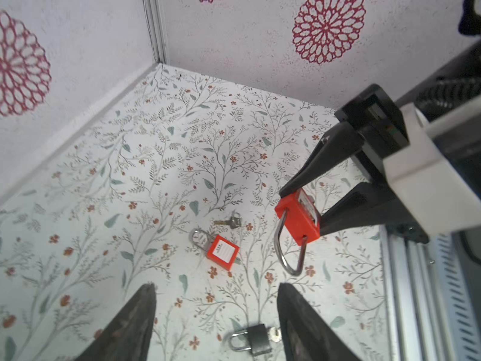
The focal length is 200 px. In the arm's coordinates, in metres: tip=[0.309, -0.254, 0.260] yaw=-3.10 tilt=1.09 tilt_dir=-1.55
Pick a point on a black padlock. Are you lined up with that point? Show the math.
Black padlock: at (257, 340)
Spot straight below the gripper: (208, 323)
Error right in the picture ≈ 0.068 m
Error up in the picture ≈ -0.022 m
Picture right, in the arm's axes = (cos(yaw), sin(yaw)) = (cos(-3.10), sin(-3.10)) = (-0.999, -0.042)
Picture up, in the arm's axes = (-sin(yaw), cos(yaw)) = (0.042, -0.999)
Move = error right × picture right + error up × picture up = 0.068 × (-0.999, -0.042) + (-0.022) × (0.042, -0.999) = (-0.069, 0.019) m
Goal = tip + move = (0.309, -0.254) + (-0.069, 0.019) = (0.240, -0.235) m
Distance to move = √((-0.069)² + 0.019²) = 0.072 m
Lined up (within 0.02 m)? 0.072 ≥ 0.02, so no
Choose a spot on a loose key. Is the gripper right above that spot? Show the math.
Loose key: at (228, 222)
Spot straight below the gripper: (208, 323)
Error right in the picture ≈ 0.035 m
Error up in the picture ≈ 0.152 m
Picture right, in the arm's axes = (cos(yaw), sin(yaw)) = (cos(-3.10), sin(-3.10)) = (-0.999, -0.042)
Picture up, in the arm's axes = (-sin(yaw), cos(yaw)) = (0.042, -0.999)
Move = error right × picture right + error up × picture up = 0.035 × (-0.999, -0.042) + 0.152 × (0.042, -0.999) = (-0.029, -0.153) m
Goal = tip + move = (0.309, -0.254) + (-0.029, -0.153) = (0.280, -0.407) m
Distance to move = √((-0.029)² + (-0.153)²) = 0.156 m
Lined up (within 0.02 m)? 0.156 ≥ 0.02, so no
